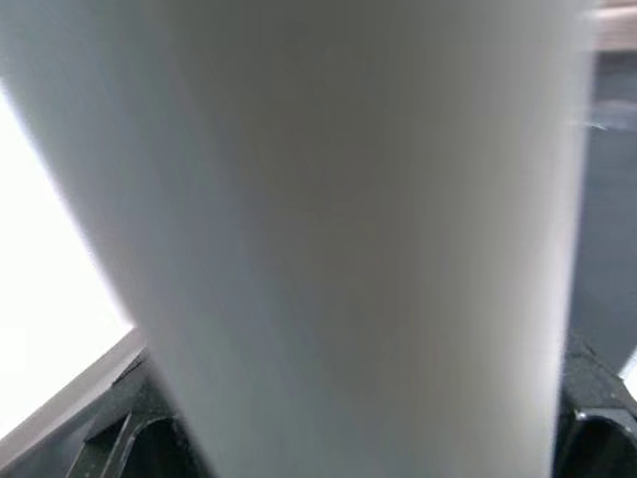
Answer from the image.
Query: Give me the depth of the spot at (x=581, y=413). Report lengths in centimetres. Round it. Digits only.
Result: 6
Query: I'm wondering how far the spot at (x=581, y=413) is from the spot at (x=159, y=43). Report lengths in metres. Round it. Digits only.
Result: 0.07
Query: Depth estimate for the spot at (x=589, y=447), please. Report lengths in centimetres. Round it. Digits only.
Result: 6
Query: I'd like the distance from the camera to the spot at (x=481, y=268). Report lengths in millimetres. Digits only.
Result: 51
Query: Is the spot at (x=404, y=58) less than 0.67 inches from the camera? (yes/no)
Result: no
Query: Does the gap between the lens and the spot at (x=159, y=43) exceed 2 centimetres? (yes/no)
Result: yes
